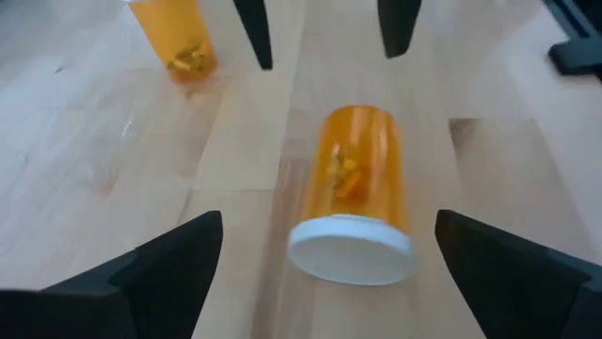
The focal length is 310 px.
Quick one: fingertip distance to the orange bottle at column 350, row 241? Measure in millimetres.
13 mm

